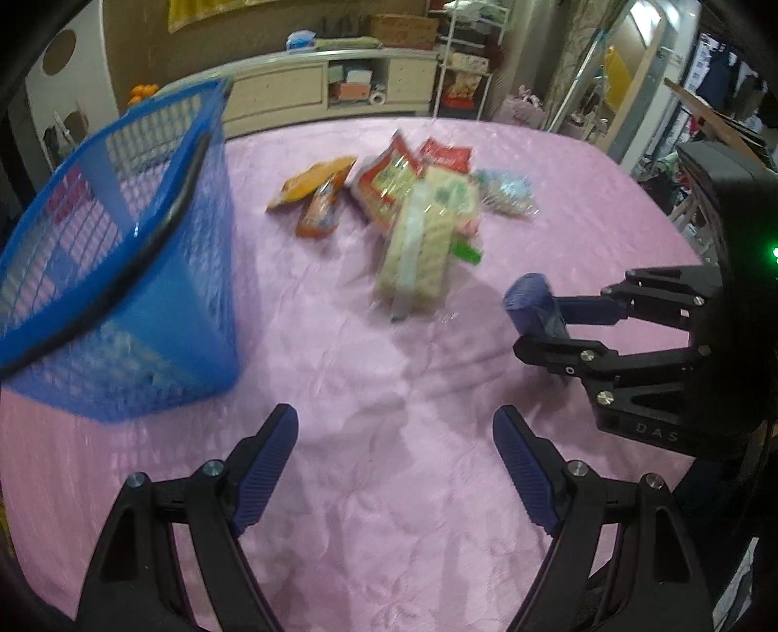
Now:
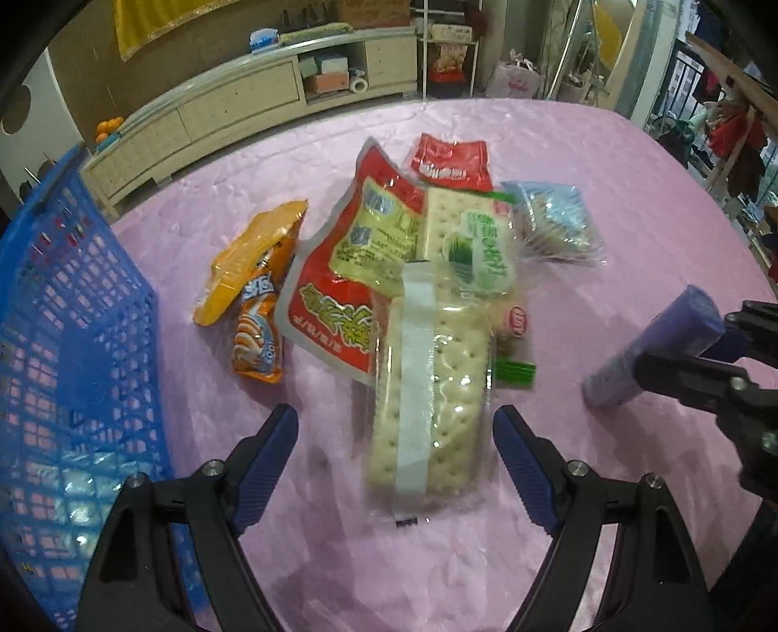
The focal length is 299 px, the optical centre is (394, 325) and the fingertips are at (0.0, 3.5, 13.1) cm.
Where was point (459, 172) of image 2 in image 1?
[450, 161]
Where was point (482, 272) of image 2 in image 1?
[453, 205]
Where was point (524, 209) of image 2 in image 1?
[487, 184]
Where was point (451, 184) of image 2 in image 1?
[443, 165]
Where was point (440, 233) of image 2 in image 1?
[432, 184]
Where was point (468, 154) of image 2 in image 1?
[458, 153]
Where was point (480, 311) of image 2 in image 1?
[450, 220]
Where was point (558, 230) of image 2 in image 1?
[507, 197]
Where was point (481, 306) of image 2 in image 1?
[451, 218]
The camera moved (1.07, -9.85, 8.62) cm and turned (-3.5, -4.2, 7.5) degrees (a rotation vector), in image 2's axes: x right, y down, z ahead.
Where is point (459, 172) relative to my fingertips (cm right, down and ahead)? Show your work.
In image 1: (450, 161)
Lens distortion: too large to triangulate
Depth by eye ≈ 19.3 cm
Right of the camera ≈ 4.7 cm
Down from the camera ≈ -11.1 cm
From the fingertips = (right, down, depth) - fingertips = (4.7, -11.1, 19.3) - (0.0, 3.5, 13.1) = (4.7, -14.6, 6.2) cm
Would the fingertips close on that exact spot? no
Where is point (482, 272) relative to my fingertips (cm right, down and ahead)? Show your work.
In image 1: (453, 205)
Lens distortion: too large to triangulate
Depth by eye ≈ 14.0 cm
Right of the camera ≈ 4.3 cm
Down from the camera ≈ -2.6 cm
From the fingertips = (right, down, depth) - fingertips = (4.3, -2.6, 14.0) - (0.0, 3.5, 13.1) = (4.3, -6.1, 0.9) cm
Would the fingertips close on that exact spot? no
